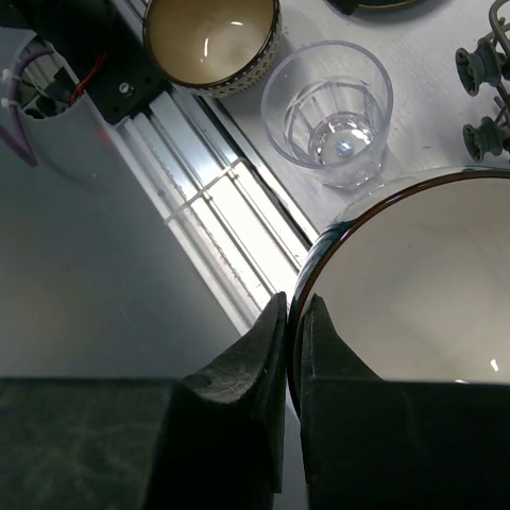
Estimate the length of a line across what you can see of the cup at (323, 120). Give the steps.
True size: about 8.9 cm
Endpoints: (312, 174), (341, 40)
Size in pixels = sqrt((341 - 312)^2 + (174 - 40)^2) = 137 px
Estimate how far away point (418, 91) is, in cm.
33.8
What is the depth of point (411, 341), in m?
0.179
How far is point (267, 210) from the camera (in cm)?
35.5
